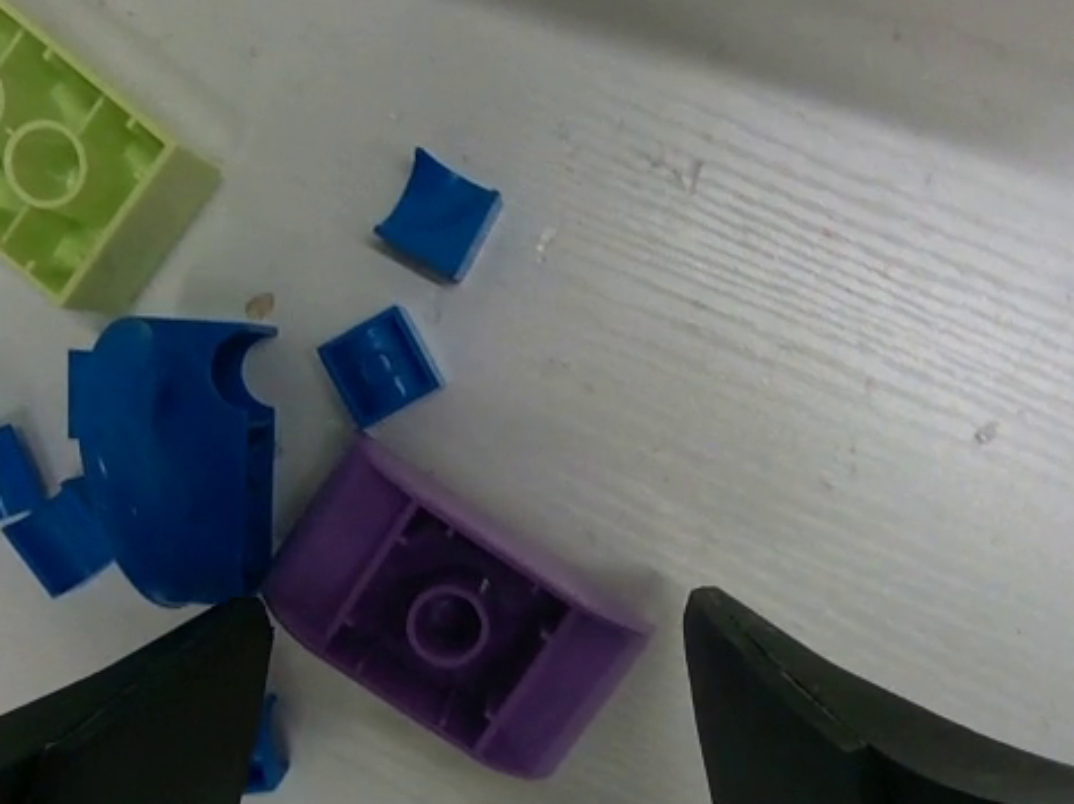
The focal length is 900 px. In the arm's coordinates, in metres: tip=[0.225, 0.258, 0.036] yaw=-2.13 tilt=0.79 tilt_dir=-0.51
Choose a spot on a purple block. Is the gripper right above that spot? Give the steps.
Purple block: pixel (398, 584)
Going straight down, the gripper lands at: (475, 611)
Offset right in the picture ≈ -0.011 m
Offset up in the picture ≈ 0.005 m
Picture right, in the arm's axes = (cos(yaw), sin(yaw)) = (cos(-2.13), sin(-2.13)) = (-0.531, -0.848)
Picture up, in the arm's axes = (-sin(yaw), cos(yaw)) = (0.848, -0.531)
Move = offset right × picture right + offset up × picture up = -0.011 × (-0.531, -0.848) + 0.005 × (0.848, -0.531) = (0.010, 0.007) m
New position = tip + move = (0.225, 0.258) + (0.010, 0.007) = (0.235, 0.265) m
Distance to move = √(0.010² + 0.007²) = 0.012 m
Lined up (within 0.02 m)? 0.012 < 0.02, so yes
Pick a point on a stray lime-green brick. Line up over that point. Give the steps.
Stray lime-green brick: pixel (64, 180)
Going straight down, the gripper lands at: (475, 611)
Offset right in the picture ≈ -0.064 m
Offset up in the picture ≈ 0.070 m
Picture right, in the arm's axes = (cos(yaw), sin(yaw)) = (cos(-2.13), sin(-2.13)) = (-0.531, -0.848)
Picture up, in the arm's axes = (-sin(yaw), cos(yaw)) = (0.848, -0.531)
Move = offset right × picture right + offset up × picture up = -0.064 × (-0.531, -0.848) + 0.070 × (0.848, -0.531) = (0.093, 0.017) m
New position = tip + move = (0.225, 0.258) + (0.093, 0.017) = (0.318, 0.275) m
Distance to move = √(0.093² + 0.017²) = 0.095 m
Lined up to begin with (within 0.02 m)? 0.095 ≥ 0.02, so no
